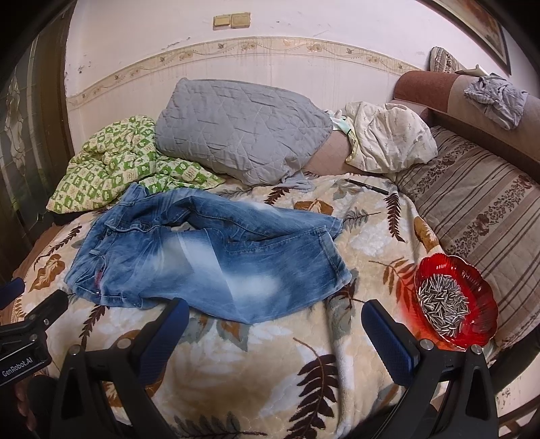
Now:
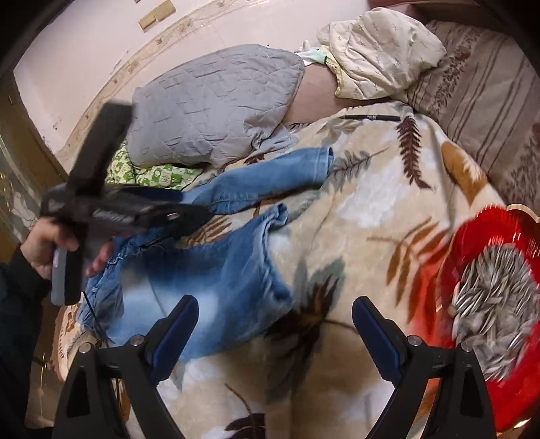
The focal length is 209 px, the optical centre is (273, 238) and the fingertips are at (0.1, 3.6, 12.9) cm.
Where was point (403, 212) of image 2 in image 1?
[388, 251]
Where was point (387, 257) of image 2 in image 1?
[382, 271]
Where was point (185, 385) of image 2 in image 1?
[251, 346]
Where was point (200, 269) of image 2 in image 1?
[253, 257]
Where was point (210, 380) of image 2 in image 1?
[278, 338]
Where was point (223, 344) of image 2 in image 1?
[289, 310]
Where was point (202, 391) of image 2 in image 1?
[271, 348]
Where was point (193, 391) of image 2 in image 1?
[260, 350]
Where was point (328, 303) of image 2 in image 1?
[353, 290]
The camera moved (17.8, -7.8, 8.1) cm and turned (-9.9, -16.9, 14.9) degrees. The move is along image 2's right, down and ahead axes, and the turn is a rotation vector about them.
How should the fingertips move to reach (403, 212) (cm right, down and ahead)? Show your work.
Match in image 1: (388, 251)
Lens distortion: too large to triangulate
Depth ≈ 21.7 cm
Right of the camera ≈ 15.9 cm
Down from the camera ≈ -3.1 cm
Offset = (right, down, depth) - fingertips = (15.9, -3.1, 21.7) - (0.1, 3.6, 12.9) = (15.8, -6.7, 8.8) cm
Between the fingers? no
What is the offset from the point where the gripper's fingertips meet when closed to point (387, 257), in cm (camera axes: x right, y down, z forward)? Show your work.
Match in image 1: (382, 271)
Lens distortion: too large to triangulate
Depth ≈ 19.4 cm
Right of the camera ≈ 12.0 cm
Down from the camera ≈ 2.0 cm
Offset = (right, down, depth) - fingertips = (12.0, 2.0, 19.4) - (0.1, 3.6, 12.9) = (11.9, -1.6, 6.5) cm
Between the fingers? no
